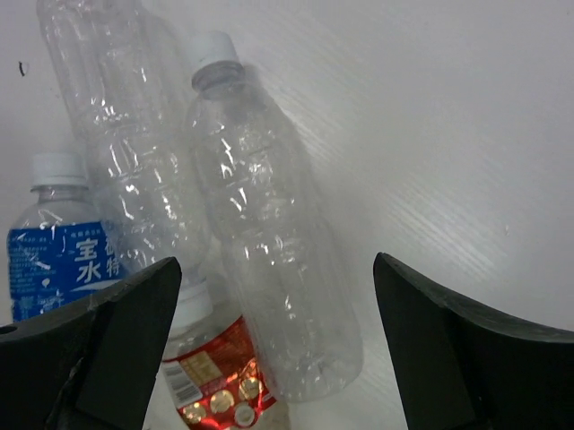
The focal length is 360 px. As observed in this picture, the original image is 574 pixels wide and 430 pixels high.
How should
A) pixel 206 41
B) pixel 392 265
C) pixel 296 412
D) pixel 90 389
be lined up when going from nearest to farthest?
1. pixel 90 389
2. pixel 392 265
3. pixel 206 41
4. pixel 296 412

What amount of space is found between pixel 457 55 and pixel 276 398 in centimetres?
23.8

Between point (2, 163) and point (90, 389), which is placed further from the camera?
point (2, 163)

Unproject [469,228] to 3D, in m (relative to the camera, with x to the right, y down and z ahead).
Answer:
(0.114, 0.007, 0.222)

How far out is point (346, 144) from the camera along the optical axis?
0.232 meters

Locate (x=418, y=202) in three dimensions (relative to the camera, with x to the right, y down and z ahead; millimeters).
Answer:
(83, -9, 227)

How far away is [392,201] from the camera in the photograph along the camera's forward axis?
0.229 meters

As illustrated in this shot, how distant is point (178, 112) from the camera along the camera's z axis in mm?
222

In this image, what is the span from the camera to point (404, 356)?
11.2 cm

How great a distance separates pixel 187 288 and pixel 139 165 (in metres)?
0.078

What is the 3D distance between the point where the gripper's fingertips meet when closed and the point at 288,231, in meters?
0.074

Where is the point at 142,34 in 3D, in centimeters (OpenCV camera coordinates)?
(-8.9, -11.2, 21.4)

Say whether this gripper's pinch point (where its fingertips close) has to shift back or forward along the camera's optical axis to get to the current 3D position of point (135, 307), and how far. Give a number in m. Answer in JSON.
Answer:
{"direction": "back", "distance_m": 0.042}

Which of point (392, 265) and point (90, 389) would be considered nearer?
point (90, 389)

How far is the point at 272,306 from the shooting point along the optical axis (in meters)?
0.218

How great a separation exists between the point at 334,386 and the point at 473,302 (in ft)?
0.519

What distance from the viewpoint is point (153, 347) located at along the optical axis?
121mm

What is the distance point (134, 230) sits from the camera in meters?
0.210

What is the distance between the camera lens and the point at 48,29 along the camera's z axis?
20.4cm

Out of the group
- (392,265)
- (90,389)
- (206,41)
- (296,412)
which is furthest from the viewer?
(296,412)

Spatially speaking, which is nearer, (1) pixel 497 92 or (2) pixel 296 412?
(1) pixel 497 92

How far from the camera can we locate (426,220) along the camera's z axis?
226 mm

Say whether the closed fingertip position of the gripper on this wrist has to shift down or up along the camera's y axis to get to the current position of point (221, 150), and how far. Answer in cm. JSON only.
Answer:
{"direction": "up", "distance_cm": 6.0}

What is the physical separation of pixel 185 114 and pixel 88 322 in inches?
6.69

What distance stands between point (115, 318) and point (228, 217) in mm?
126

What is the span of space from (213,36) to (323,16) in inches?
3.02

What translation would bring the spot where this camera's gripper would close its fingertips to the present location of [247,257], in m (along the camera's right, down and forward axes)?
(-0.020, 0.005, 0.070)
